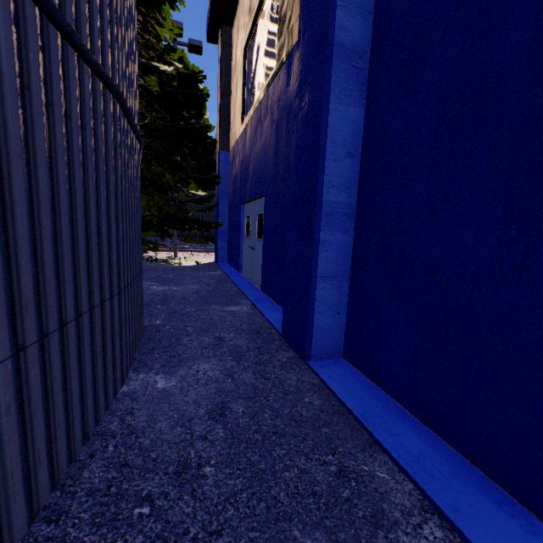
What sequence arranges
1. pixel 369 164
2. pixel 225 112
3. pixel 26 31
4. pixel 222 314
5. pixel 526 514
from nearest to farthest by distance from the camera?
pixel 26 31 → pixel 526 514 → pixel 369 164 → pixel 222 314 → pixel 225 112

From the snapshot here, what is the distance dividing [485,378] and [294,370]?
1881 millimetres

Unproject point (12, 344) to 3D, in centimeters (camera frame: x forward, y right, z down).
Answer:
(130, -125, 35)

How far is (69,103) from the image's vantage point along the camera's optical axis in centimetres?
173

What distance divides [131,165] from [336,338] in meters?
3.22

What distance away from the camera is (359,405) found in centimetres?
256

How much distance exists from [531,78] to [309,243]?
218 cm

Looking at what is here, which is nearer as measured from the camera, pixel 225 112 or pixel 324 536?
pixel 324 536

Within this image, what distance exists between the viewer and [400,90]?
258 cm

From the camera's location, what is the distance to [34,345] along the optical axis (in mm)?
1456

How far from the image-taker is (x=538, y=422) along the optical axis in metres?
1.57

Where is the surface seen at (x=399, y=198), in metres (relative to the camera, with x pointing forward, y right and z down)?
(2.59, 1.22, -0.70)

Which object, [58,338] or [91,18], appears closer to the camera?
[58,338]

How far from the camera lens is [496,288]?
1784 millimetres

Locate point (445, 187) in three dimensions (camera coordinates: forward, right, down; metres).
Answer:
(2.13, 1.37, -0.66)

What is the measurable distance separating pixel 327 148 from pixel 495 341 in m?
2.37

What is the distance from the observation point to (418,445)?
82.4 inches

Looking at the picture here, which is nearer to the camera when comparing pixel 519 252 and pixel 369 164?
pixel 519 252

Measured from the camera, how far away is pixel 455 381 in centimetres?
206

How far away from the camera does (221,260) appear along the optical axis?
12828 mm

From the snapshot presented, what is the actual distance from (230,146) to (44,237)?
467 inches

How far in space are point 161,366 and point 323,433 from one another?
6.51ft

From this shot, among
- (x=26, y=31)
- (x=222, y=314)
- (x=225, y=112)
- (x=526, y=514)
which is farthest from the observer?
(x=225, y=112)
